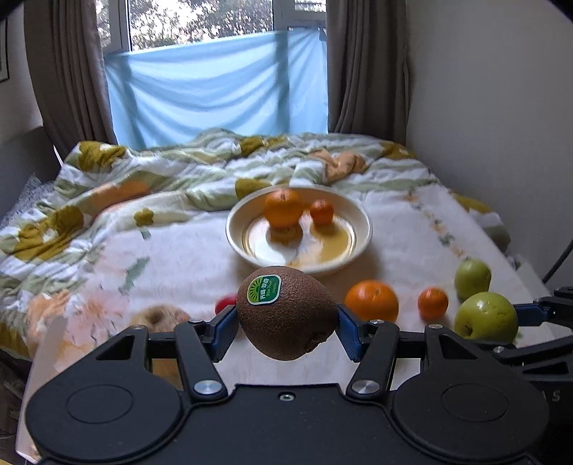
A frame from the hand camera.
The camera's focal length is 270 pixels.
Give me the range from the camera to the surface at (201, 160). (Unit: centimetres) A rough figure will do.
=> 93 cm.
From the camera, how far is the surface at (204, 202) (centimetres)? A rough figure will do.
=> 77 cm.
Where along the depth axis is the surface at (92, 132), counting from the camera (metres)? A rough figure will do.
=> 1.10 m.
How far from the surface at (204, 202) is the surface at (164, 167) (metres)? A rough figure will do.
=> 0.27 m.
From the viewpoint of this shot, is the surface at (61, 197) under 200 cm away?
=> Yes.
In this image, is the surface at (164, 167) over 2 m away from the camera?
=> No.
